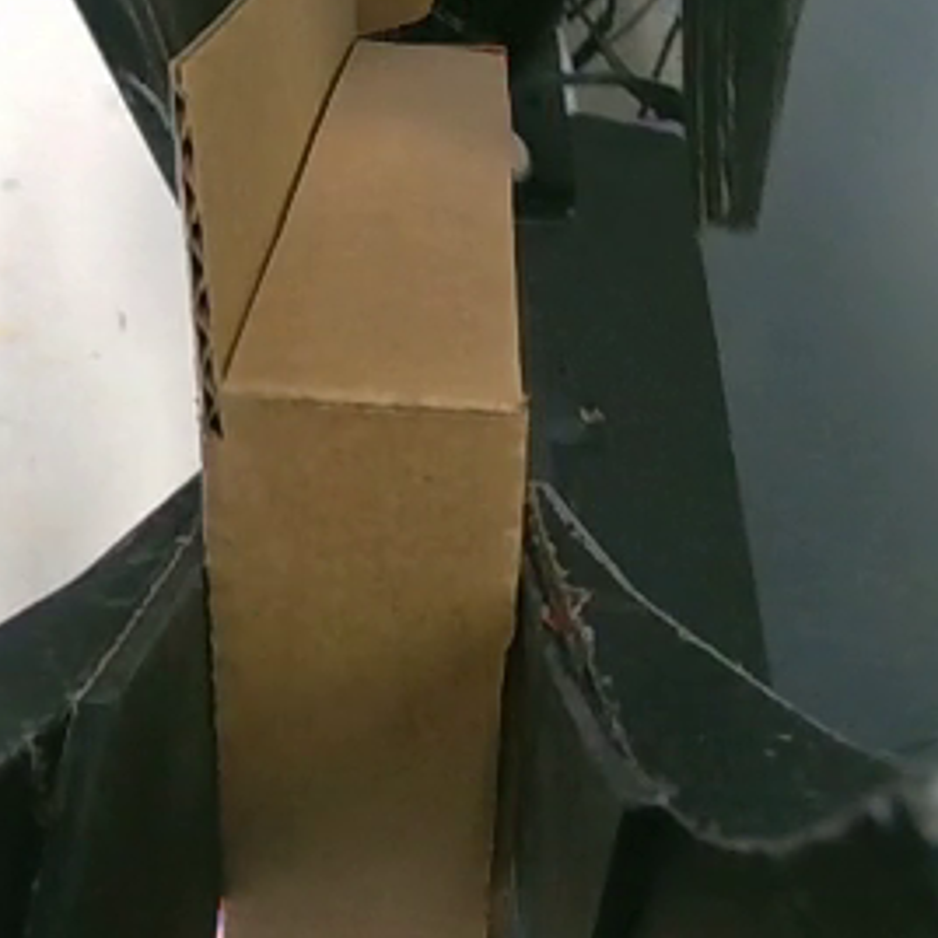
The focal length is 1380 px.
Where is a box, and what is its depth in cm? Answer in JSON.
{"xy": [344, 162], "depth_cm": 15.5}
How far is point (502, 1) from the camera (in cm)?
49.3
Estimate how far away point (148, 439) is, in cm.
40.4
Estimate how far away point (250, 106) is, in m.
0.129
